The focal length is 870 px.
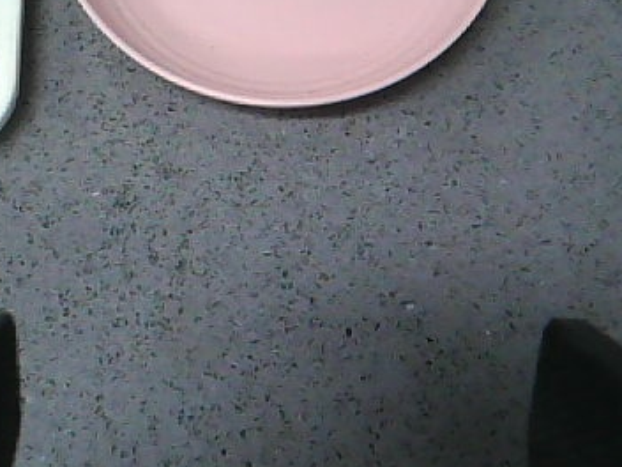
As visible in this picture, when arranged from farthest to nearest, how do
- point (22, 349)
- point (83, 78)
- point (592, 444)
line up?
point (83, 78) > point (22, 349) > point (592, 444)

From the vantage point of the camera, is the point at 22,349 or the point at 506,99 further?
the point at 506,99

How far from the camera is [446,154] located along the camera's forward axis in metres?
0.371

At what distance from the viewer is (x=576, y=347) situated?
0.361 feet

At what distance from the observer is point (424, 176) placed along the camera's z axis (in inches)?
14.49

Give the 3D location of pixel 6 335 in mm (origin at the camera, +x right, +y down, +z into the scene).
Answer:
(-39, 13, 112)

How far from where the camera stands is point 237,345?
0.344m

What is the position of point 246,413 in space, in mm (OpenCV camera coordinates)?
(-24, 67, 337)

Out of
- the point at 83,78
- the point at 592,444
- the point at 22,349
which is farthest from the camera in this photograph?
the point at 83,78

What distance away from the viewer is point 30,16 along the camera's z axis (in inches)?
14.93

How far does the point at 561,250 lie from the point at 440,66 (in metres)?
0.094

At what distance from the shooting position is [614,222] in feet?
1.203

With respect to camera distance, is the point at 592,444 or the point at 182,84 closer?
the point at 592,444

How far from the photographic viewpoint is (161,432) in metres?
0.334

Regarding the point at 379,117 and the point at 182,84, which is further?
the point at 379,117

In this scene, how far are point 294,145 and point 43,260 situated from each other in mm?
112

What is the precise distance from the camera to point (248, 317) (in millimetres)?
347

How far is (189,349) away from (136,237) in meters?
0.050

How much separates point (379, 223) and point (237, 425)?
0.097 meters

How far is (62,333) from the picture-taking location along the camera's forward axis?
1.123 feet

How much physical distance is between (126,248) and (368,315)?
0.329ft

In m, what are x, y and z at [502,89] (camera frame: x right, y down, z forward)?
(0.084, -0.063, 0.382)

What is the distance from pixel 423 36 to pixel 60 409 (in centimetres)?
20.8
